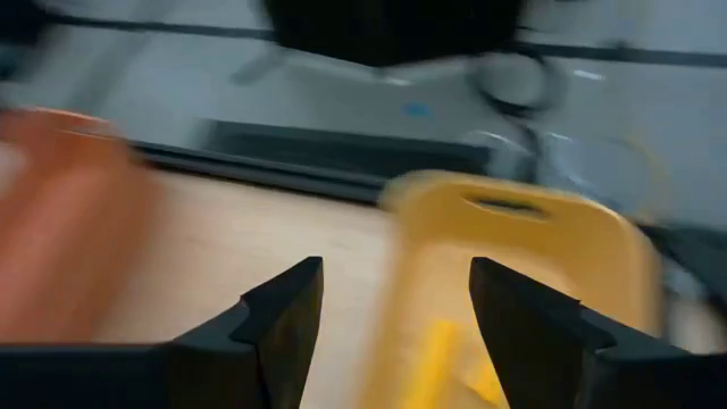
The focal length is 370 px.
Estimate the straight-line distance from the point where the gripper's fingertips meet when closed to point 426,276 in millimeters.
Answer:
177

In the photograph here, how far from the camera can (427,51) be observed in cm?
141.7

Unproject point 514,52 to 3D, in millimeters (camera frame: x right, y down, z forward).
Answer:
(572, -593, 1409)

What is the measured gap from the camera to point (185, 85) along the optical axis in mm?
1663

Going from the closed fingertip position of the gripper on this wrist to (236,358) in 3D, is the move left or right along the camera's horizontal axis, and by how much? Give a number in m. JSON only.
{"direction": "left", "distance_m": 0.028}

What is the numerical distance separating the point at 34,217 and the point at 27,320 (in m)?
0.154

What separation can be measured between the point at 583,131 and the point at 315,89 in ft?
3.331

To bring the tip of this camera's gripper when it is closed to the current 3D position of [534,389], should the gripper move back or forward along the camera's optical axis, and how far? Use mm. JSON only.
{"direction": "back", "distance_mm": 35}

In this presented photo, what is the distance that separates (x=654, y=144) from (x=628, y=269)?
4.184ft

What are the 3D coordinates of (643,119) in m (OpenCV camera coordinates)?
(0.928, -0.289, 1.214)

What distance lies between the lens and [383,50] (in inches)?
55.90

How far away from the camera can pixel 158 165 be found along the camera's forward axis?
35.9 centimetres

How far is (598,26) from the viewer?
1428 mm

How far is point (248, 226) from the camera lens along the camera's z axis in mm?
327

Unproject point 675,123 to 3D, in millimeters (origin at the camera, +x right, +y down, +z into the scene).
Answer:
(1013, -272, 1189)

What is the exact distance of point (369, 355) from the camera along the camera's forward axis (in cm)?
23.7

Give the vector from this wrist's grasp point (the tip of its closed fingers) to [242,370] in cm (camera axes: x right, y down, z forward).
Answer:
(-2.8, 0.5, -5.8)

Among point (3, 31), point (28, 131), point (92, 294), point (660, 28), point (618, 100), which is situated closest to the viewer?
point (92, 294)

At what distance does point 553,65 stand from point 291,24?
1017mm

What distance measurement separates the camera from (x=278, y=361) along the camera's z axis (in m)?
0.066

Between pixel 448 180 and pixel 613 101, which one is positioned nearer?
pixel 448 180

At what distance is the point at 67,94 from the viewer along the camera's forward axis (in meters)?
1.784

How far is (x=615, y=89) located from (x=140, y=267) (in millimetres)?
1516

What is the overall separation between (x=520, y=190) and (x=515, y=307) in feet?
0.500

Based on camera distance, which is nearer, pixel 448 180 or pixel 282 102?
pixel 448 180

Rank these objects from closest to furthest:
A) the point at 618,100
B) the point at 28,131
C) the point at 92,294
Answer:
the point at 92,294
the point at 28,131
the point at 618,100

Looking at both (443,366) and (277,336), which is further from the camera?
(443,366)
